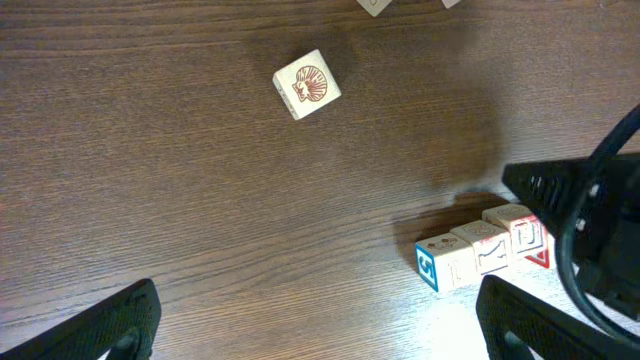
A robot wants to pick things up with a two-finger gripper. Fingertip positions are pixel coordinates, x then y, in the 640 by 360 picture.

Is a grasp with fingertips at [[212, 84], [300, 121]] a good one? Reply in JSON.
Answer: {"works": false, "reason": "finger_hits_object"}

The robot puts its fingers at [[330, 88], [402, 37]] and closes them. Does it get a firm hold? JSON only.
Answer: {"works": false, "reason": "finger_hits_object"}

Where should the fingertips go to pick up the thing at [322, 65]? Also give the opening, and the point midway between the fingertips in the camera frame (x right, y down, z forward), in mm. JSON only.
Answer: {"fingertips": [[269, 109], [337, 69]], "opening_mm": 52, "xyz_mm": [-12, -60, 214]}

